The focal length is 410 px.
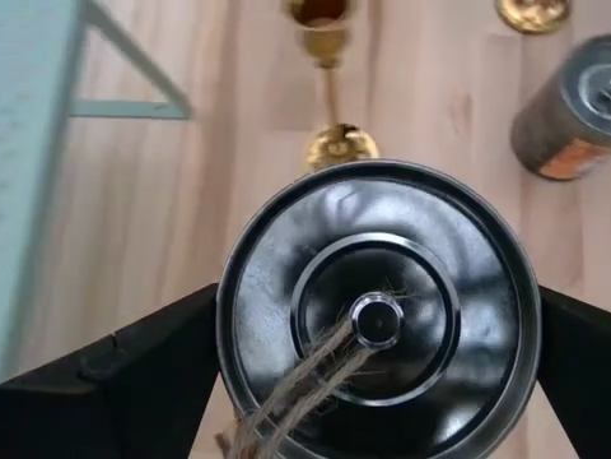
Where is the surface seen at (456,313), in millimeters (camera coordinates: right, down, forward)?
(34, 19, 89)

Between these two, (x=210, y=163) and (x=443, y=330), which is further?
(x=210, y=163)

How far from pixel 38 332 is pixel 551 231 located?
0.436m

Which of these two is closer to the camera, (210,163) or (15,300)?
(15,300)

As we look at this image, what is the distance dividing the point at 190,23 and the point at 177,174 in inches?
6.02

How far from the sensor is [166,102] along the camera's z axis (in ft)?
1.283

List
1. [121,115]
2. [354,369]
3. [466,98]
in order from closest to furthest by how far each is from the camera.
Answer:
[354,369] < [466,98] < [121,115]

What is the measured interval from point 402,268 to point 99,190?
0.355 metres

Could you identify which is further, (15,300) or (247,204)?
(247,204)

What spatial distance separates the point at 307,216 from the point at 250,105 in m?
0.308

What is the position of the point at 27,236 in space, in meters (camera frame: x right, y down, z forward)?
(-0.135, 0.004, 0.211)

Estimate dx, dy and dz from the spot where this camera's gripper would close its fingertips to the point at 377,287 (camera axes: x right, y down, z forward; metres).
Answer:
(-0.002, -0.007, -0.015)

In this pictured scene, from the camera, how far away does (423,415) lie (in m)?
0.089

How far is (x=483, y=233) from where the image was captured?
0.093 metres

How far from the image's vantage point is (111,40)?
27.0 cm

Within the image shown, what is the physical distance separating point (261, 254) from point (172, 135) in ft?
1.045

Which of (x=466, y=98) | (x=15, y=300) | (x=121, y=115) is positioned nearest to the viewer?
(x=15, y=300)

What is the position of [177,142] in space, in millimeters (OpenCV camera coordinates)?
(-114, -79, 382)

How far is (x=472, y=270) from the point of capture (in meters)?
0.092

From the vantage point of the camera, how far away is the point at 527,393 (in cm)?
8.6

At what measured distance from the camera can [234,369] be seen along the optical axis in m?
0.094

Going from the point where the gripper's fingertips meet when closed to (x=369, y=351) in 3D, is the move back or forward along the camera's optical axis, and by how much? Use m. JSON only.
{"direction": "back", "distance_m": 0.020}

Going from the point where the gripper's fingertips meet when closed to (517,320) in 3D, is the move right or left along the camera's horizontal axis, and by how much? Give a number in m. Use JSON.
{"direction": "right", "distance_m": 0.029}

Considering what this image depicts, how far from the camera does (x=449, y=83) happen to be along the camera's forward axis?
364mm

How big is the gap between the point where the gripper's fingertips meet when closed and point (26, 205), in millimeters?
191

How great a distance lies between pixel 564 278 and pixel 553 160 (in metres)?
0.097

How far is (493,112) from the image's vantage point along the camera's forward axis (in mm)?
353
